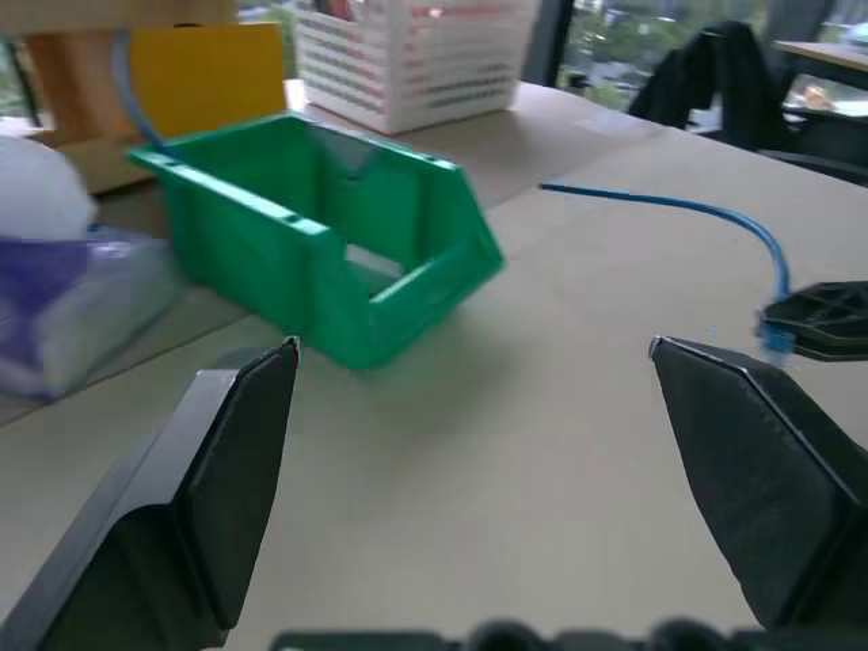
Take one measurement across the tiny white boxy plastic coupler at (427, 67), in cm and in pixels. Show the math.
Real size ≈ 26.6 cm
Edge pixels: (300, 67), (521, 67)
Apparent size = 521 - 300 = 221 px
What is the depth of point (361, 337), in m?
0.255
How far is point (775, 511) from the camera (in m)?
0.070
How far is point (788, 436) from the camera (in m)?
0.069
